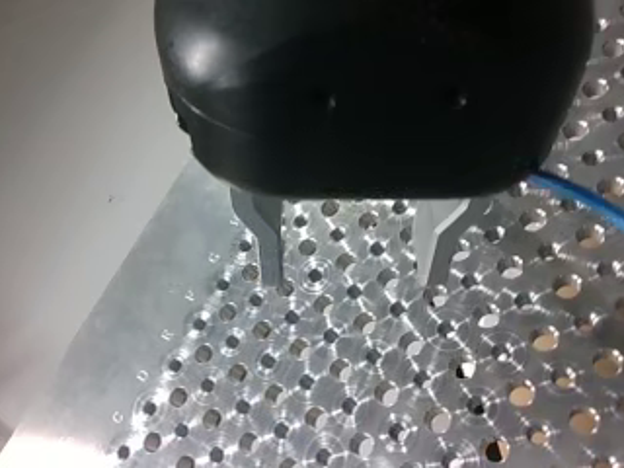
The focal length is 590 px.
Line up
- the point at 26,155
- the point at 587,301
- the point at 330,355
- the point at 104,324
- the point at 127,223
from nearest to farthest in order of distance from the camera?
1. the point at 587,301
2. the point at 330,355
3. the point at 104,324
4. the point at 127,223
5. the point at 26,155

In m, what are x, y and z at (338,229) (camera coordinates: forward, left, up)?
(0.251, -0.011, 0.002)

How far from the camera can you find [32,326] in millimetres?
1265

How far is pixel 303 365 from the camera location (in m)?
0.230

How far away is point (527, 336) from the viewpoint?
0.202m

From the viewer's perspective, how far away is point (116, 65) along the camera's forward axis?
1.574 metres

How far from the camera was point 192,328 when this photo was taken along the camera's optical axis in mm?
258

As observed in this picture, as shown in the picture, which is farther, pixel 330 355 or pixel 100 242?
pixel 100 242

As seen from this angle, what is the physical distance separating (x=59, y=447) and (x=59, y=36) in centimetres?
176.0

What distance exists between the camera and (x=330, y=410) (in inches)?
8.58

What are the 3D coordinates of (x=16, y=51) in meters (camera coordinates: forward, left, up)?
(1.814, 0.895, 0.552)

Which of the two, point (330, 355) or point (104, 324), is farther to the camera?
point (104, 324)

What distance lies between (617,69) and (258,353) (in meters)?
0.179

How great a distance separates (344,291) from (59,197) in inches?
52.74

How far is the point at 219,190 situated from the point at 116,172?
1171mm

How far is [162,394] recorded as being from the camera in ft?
0.818

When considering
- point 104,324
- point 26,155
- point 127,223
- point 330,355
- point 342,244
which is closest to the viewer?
point 330,355

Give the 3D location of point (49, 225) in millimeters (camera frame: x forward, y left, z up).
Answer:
(1392, 616, 20)

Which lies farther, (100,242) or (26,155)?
(26,155)

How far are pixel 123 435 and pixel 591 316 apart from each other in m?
0.189

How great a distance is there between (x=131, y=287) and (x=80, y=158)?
128.3 centimetres

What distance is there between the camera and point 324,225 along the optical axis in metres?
0.255

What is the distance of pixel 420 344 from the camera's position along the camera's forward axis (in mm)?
216
